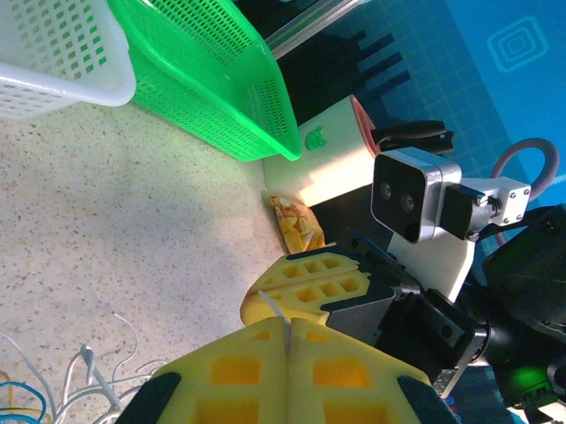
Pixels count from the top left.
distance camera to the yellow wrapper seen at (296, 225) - 0.593 metres
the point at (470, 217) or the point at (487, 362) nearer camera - The point at (470, 217)
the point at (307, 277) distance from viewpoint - 0.175 metres
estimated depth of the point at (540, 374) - 0.211 metres
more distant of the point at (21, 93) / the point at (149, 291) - The point at (149, 291)
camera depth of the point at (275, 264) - 0.185 metres
